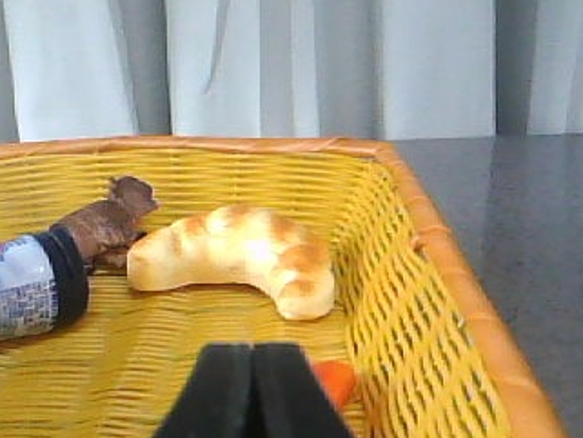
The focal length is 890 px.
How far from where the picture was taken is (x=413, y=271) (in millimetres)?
390

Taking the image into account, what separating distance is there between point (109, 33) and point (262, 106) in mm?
141

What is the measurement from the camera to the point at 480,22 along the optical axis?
0.74m

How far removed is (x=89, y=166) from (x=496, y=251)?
0.819ft

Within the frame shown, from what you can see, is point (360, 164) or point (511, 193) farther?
point (511, 193)

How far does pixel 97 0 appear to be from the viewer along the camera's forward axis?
71.0 centimetres

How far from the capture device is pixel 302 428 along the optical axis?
0.09 m

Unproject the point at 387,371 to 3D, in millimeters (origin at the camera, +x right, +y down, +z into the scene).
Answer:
(38, 60, 360)

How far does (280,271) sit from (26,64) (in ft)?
1.29

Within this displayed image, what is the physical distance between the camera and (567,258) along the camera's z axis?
528mm

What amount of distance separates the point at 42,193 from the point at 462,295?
0.29 m

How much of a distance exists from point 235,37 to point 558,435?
21.50 inches

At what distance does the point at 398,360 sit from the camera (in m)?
0.36

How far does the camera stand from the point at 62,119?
754 millimetres

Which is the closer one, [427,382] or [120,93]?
[427,382]

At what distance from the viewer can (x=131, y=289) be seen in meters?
0.47

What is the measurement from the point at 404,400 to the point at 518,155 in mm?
433

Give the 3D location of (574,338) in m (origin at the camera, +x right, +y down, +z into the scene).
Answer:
(0.135, 0.057, 0.438)

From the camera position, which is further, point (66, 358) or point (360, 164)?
point (360, 164)

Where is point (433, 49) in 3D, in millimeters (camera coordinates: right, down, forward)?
(117, -140, 745)

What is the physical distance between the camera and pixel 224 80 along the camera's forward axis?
2.454 ft

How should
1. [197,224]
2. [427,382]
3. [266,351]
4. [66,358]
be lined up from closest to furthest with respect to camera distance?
[266,351] < [427,382] < [66,358] < [197,224]

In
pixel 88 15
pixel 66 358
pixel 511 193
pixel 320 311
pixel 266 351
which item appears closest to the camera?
pixel 266 351
